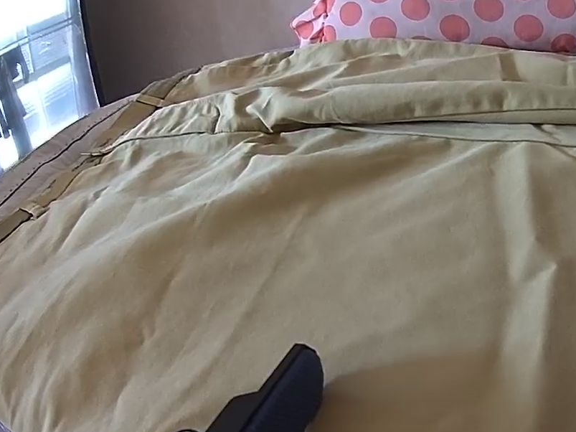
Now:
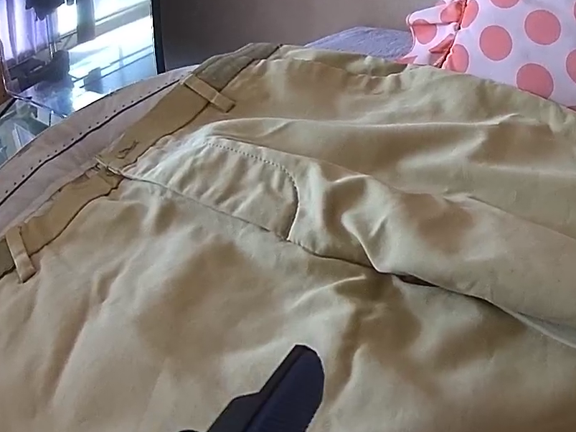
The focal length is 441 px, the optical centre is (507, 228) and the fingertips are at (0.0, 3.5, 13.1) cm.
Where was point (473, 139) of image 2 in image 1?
[338, 69]
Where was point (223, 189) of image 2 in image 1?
[172, 124]
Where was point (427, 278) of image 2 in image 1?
[296, 115]
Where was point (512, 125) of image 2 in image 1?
[368, 58]
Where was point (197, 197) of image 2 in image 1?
[156, 134]
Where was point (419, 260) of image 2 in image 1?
[290, 106]
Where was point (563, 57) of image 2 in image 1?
[398, 5]
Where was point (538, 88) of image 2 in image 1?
[386, 32]
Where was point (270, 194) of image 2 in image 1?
[202, 116]
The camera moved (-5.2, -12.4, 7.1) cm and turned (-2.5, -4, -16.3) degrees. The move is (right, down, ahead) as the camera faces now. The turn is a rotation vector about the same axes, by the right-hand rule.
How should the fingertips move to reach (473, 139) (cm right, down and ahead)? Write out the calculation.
Same point in image 1: (338, 69)
Lens distortion: too large to triangulate
Depth: about 25.7 cm
Right of the camera = (x - centre x) * depth / focal length = (473 - 507) * 25.7 / 441 = -2.0 cm
Down from the camera = (y - centre y) * depth / focal length = (139 - 228) * 25.7 / 441 = -5.2 cm
Offset = (right, down, depth) - fingertips = (-2.0, -5.2, 25.7) - (0.0, 3.5, 13.1) = (-2.0, -8.7, 12.6) cm
Would closing now pinch that exact spot? no
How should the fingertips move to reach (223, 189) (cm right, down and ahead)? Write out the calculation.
Same point in image 1: (172, 124)
Lens distortion: too large to triangulate
Depth: about 17.4 cm
Right of the camera: about -13.2 cm
Down from the camera: about -1.8 cm
Offset = (right, down, depth) - fingertips = (-13.2, -1.8, 17.4) - (0.0, 3.5, 13.1) = (-13.2, -5.3, 4.3) cm
Would closing now pinch that exact spot? no
